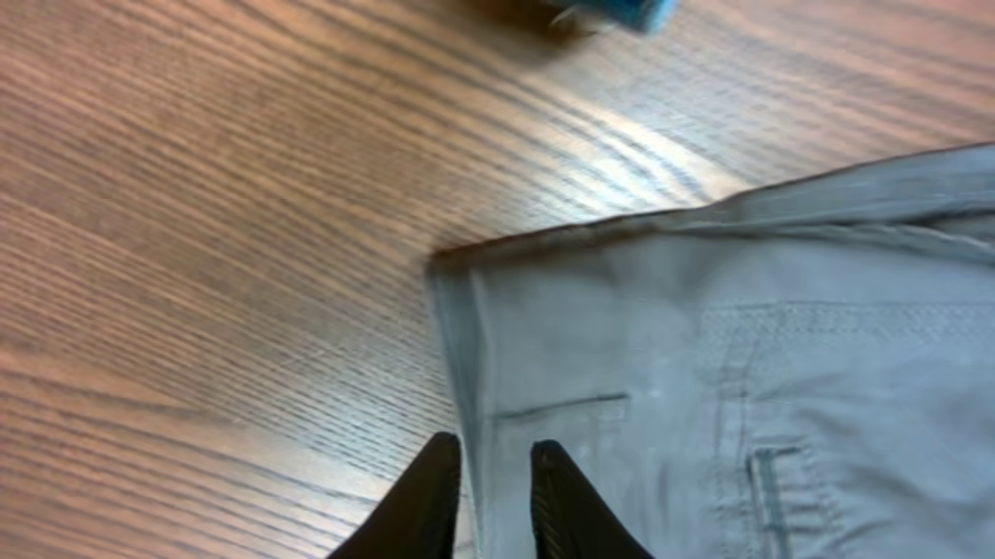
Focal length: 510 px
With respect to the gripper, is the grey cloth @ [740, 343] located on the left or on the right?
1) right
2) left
1

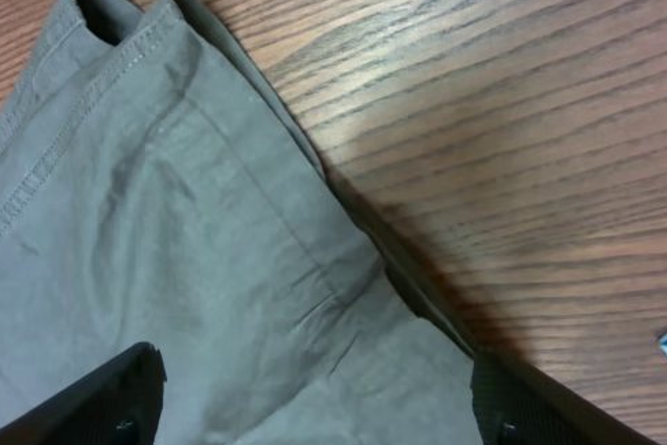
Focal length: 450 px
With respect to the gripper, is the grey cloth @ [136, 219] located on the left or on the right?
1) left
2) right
1

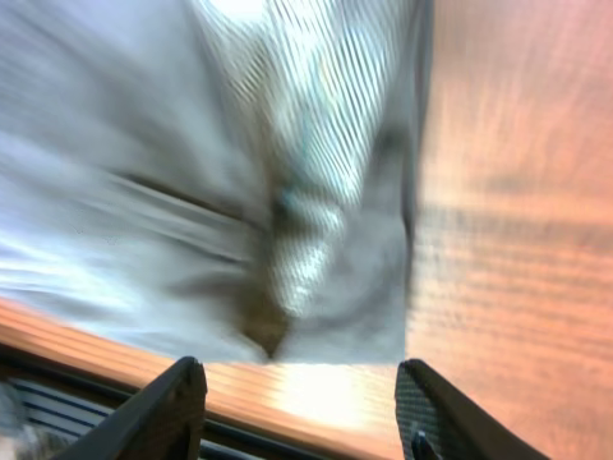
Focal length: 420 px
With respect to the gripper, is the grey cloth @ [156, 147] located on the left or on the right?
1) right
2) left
2

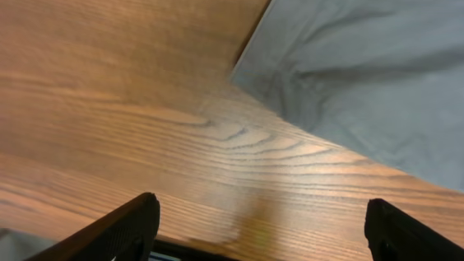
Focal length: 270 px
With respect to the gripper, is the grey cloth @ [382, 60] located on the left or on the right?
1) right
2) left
1

